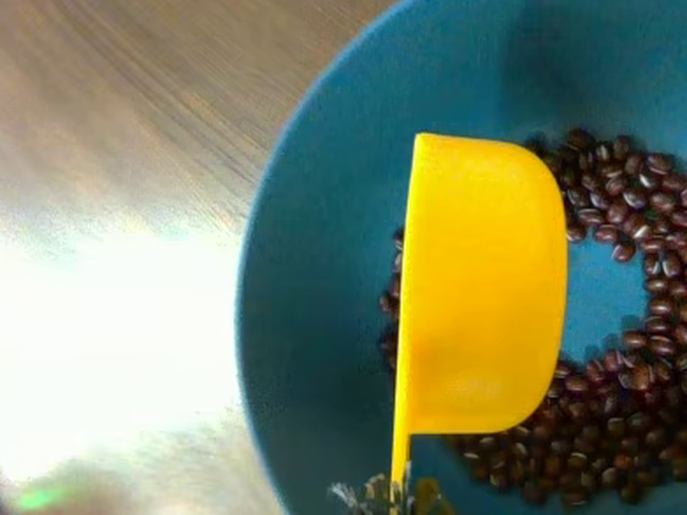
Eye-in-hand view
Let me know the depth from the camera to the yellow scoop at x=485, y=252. approximately 10.1 centimetres
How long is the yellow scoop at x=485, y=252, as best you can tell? approximately 5.7 centimetres
